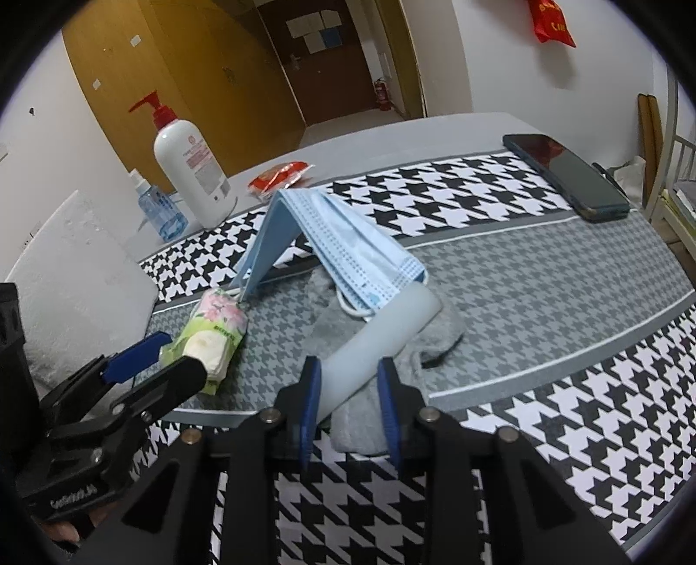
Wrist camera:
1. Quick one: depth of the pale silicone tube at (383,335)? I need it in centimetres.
12.7
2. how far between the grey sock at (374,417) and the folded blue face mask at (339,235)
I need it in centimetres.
9.9
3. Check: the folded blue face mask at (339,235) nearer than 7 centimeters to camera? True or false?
false
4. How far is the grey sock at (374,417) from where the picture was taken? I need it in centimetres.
11.5
